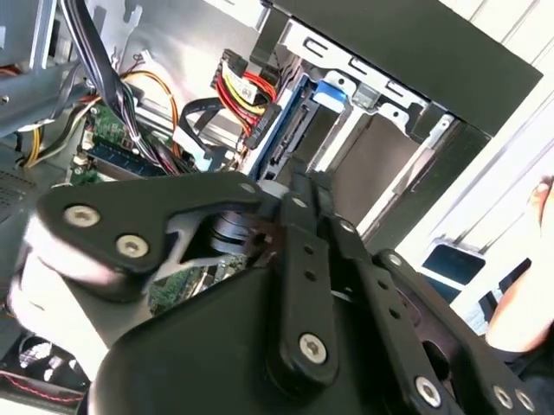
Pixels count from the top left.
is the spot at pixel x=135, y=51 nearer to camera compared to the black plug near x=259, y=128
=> no
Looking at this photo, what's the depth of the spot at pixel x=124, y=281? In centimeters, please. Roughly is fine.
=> About 7 cm.
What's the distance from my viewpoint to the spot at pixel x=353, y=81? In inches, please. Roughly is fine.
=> Around 7 in.
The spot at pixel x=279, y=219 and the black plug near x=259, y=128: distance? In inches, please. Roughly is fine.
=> The distance is about 3 in.
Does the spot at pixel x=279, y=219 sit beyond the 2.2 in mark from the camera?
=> yes
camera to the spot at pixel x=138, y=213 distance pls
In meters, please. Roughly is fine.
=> I'd estimate 0.08 m.
